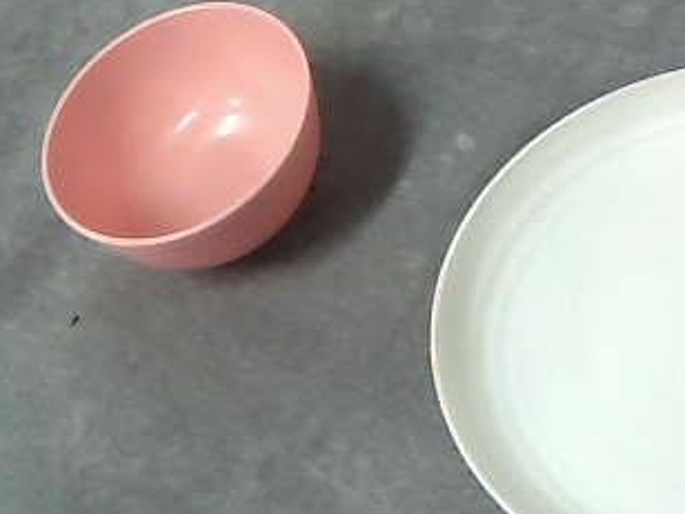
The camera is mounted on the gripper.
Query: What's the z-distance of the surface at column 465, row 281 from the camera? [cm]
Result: The range from the camera to the surface at column 465, row 281 is 37.5 centimeters.
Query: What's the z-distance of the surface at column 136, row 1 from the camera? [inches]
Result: The distance between the lens and the surface at column 136, row 1 is 21.6 inches.
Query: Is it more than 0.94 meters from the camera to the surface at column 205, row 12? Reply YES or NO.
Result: NO
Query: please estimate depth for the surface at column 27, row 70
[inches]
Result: The estimated depth of the surface at column 27, row 70 from the camera is 21.6 inches.
